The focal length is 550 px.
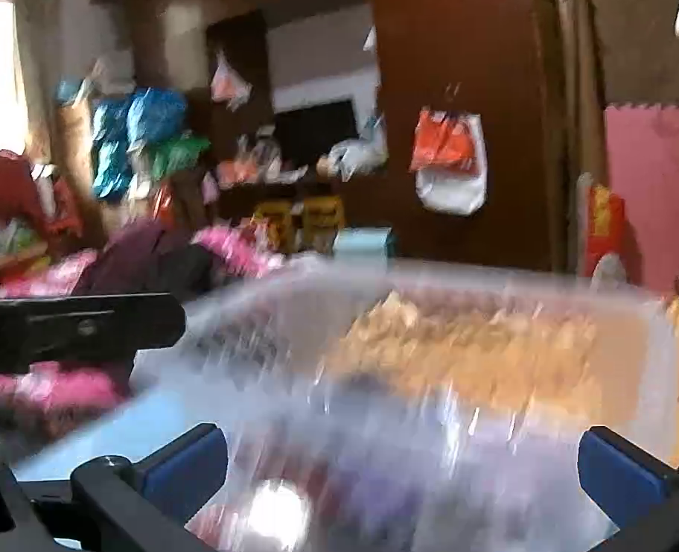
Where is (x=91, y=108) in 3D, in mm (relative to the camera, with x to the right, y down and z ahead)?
(-1642, -1096, 3287)

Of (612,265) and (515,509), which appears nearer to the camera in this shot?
(515,509)

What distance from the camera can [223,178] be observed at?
3271 millimetres

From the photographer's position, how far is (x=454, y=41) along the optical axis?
229.7 cm

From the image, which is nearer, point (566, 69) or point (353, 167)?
point (566, 69)

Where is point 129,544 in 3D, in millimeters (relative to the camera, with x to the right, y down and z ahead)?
(-30, 37, 67)

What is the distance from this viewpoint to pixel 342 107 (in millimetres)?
3030

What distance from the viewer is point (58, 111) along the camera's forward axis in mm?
3432

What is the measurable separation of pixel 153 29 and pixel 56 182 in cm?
119.9

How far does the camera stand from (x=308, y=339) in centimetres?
41.9

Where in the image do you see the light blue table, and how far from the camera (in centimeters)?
(113, 434), 46.0 centimeters

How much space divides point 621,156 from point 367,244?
4.303ft

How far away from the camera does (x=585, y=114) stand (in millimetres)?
2366

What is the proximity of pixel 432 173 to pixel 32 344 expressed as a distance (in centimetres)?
245.6

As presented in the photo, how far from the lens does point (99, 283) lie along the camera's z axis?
131.8 cm

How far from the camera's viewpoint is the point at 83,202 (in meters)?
3.476

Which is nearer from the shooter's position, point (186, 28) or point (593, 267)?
point (593, 267)

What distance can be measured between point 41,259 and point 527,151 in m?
2.532
